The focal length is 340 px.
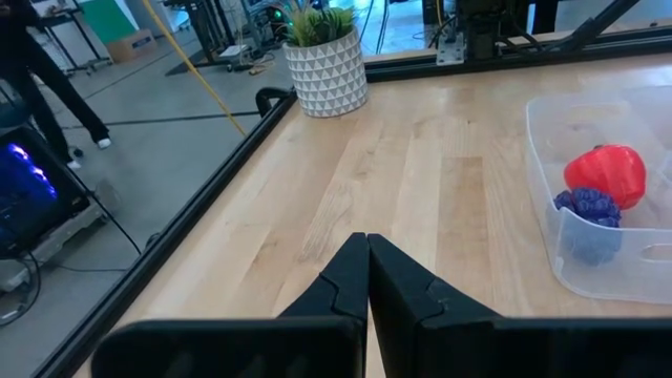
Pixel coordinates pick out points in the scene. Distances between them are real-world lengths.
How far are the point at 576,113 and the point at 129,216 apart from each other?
228.6cm

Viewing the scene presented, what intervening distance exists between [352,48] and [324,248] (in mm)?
356

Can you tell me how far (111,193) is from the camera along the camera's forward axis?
2135 mm

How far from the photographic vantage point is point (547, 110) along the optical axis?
390 mm

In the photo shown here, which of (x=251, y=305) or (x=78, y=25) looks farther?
(x=78, y=25)

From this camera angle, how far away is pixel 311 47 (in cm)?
53.4

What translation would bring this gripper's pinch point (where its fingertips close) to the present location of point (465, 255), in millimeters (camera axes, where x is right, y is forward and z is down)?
(108, 206, 40)

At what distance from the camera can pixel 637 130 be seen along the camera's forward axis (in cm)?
39.9

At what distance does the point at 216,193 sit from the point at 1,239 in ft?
6.41

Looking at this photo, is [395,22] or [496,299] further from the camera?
[395,22]

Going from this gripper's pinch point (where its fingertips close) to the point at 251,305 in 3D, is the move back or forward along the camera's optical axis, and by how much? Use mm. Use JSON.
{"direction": "forward", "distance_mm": 213}

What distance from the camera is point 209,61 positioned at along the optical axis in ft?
14.22

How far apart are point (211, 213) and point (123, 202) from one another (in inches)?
85.05

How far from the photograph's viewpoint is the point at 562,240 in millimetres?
243

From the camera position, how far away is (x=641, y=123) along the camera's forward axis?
0.41 metres

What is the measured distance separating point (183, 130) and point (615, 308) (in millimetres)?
3197

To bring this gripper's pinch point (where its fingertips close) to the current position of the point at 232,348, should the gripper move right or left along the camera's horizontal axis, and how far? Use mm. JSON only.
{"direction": "left", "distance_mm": 21}

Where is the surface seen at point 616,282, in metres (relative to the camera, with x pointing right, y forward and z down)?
(0.203, 0.246, 0.066)

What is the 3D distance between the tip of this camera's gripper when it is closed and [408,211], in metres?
0.28

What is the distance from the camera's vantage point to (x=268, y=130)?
60.6cm

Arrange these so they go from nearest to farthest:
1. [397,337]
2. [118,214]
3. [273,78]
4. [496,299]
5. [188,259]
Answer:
1. [397,337]
2. [496,299]
3. [188,259]
4. [118,214]
5. [273,78]

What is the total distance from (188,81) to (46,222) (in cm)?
278.2

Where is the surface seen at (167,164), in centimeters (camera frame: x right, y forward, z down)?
(-127.1, 251.4, -20.6)

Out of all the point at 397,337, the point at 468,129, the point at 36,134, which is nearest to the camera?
the point at 397,337

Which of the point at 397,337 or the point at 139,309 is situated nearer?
the point at 397,337

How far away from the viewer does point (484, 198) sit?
36.8 centimetres

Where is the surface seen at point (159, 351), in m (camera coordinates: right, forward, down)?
(-0.019, 0.036, 0.017)
